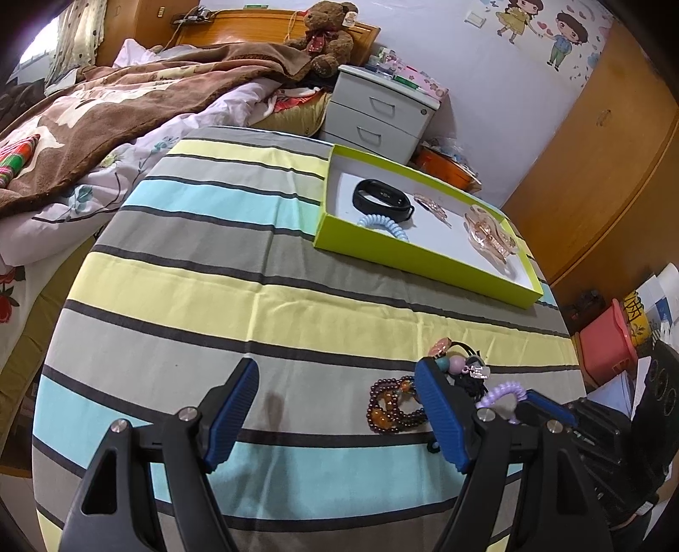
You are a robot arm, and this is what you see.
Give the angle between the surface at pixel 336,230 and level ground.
88 degrees
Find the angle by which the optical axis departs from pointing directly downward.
42 degrees
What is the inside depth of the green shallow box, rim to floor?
3.1 cm
